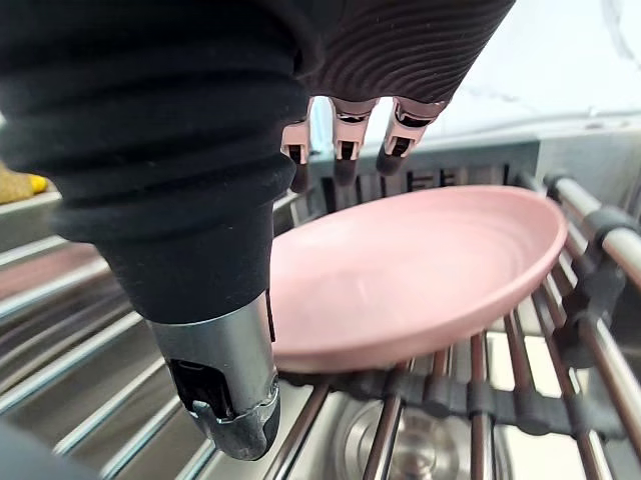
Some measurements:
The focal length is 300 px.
Is the spot at (408,25) more remote from the camera than the dish @ (421,260)?
A) No
B) Yes
=> A) No
I need to know if the spot at (442,230) is closer than 500 millimetres to the camera.
A) Yes
B) No
=> A) Yes
Measure the spot at (408,25) to the dish @ (421,260), straight line.
A) 339 millimetres
B) 176 millimetres
C) 652 millimetres
=> B) 176 millimetres
